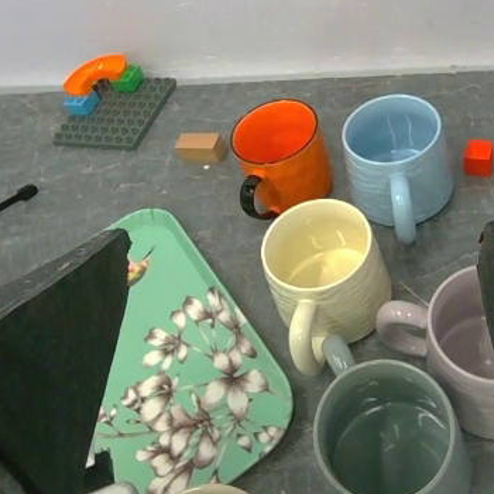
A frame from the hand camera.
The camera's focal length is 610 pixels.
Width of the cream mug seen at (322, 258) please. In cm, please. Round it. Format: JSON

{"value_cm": 9}

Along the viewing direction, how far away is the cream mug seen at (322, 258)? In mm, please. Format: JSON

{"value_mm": 562}

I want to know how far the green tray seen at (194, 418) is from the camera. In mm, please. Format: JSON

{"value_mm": 495}

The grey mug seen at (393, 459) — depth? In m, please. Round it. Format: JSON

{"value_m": 0.44}

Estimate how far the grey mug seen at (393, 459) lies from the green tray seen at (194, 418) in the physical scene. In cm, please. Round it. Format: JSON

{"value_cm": 16}

